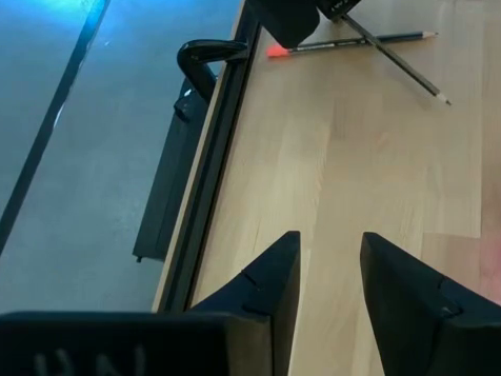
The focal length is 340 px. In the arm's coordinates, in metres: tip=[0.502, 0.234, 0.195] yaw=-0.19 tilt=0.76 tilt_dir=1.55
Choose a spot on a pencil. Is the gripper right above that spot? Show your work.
Pencil: pixel (311, 47)
Spot straight below the gripper: (352, 300)
Offset right in the image ≈ -0.027 m
Offset up in the image ≈ 0.263 m
Image right, in the arm's axes = (cos(yaw), sin(yaw)) = (cos(-0.19), sin(-0.19)) = (0.982, -0.189)
Image up, in the arm's axes = (-sin(yaw), cos(yaw)) = (0.189, 0.982)
Move = offset right × image right + offset up × image up = -0.027 × (0.982, -0.189) + 0.263 × (0.189, 0.982) = (0.023, 0.263) m
Target = tip + move = (0.502, 0.234) + (0.023, 0.263) = (0.525, 0.497) m
Distance to move = √(0.023² + 0.263²) = 0.264 m
Lined up (within 0.02 m)? 0.264 ≥ 0.02, so no
